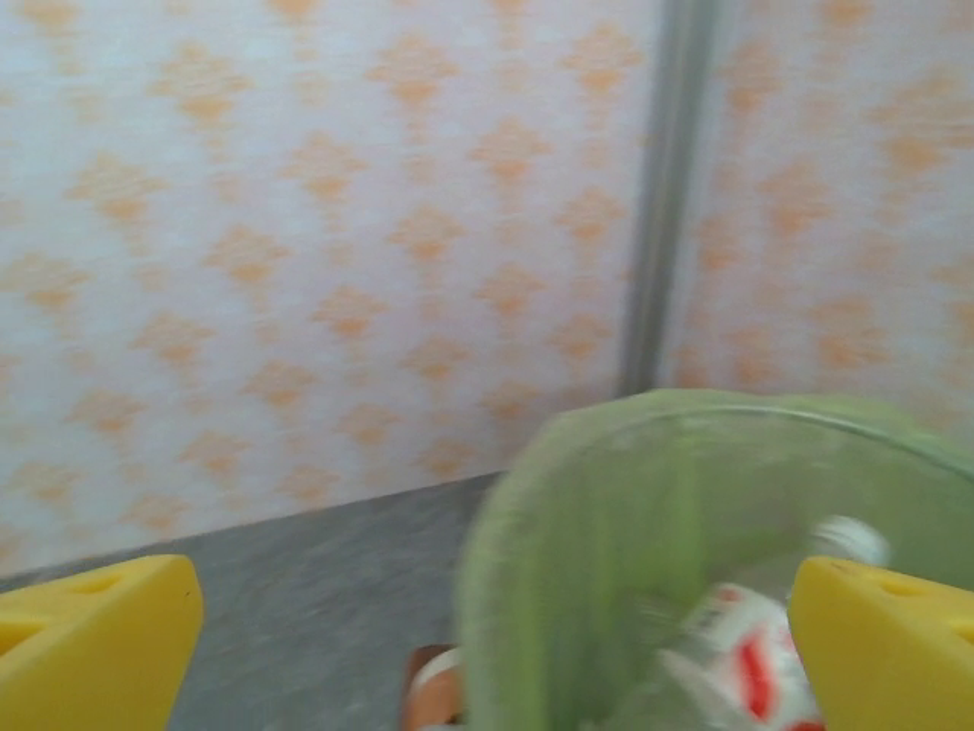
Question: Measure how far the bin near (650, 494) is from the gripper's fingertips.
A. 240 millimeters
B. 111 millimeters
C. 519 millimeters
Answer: A. 240 millimeters

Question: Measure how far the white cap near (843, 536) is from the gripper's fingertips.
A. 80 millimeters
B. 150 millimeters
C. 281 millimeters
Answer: C. 281 millimeters

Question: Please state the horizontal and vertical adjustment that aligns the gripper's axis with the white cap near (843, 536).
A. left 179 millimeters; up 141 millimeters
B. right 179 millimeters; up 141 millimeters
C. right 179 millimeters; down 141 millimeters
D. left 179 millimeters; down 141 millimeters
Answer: C. right 179 millimeters; down 141 millimeters

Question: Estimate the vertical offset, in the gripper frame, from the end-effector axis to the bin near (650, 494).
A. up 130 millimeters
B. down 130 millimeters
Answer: B. down 130 millimeters

